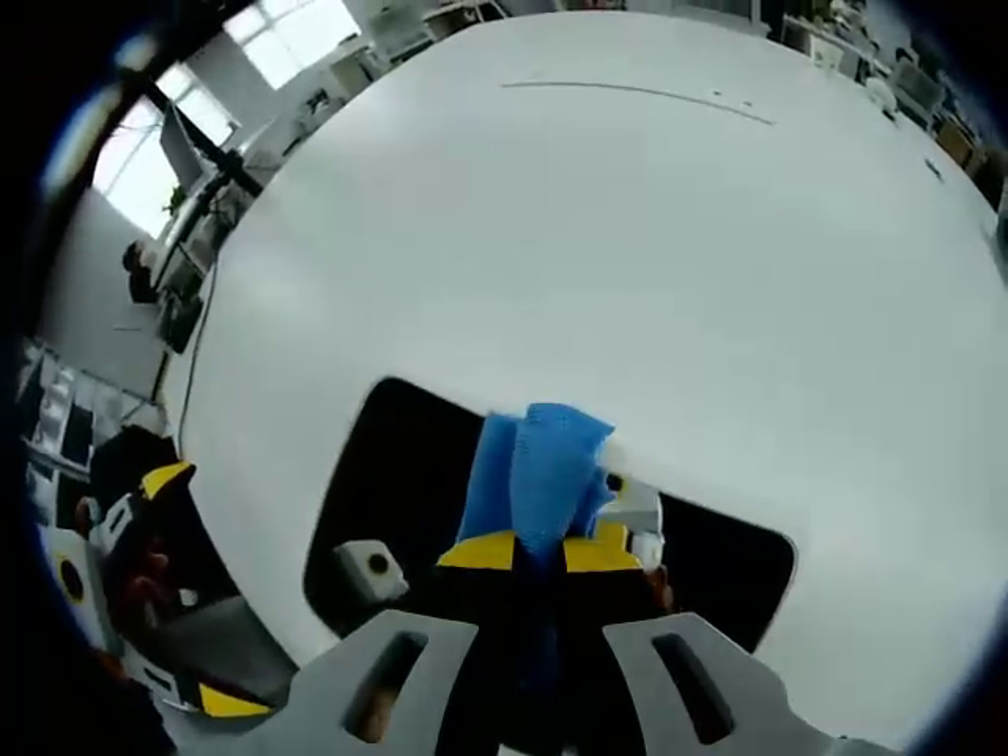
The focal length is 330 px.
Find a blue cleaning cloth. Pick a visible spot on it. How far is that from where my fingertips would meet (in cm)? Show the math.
Where the fingertips would meet: at (553, 520), depth ≈ 12.8 cm
Blue cleaning cloth: at (537, 479), depth ≈ 10.4 cm
Ahead = object depth - fingertip depth = 10.4 - 12.8 = -2.4 cm
Right of the fingertips ≈ -0.8 cm
Down from the fingertips ≈ -2.5 cm
Distance = √(ahead² + right² + down²) = √((-2.4)² + (-0.8)² + (-2.5)²) = 3.6 cm
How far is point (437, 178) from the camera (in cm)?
22.6
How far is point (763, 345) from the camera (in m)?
0.132
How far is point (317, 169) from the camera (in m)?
0.324
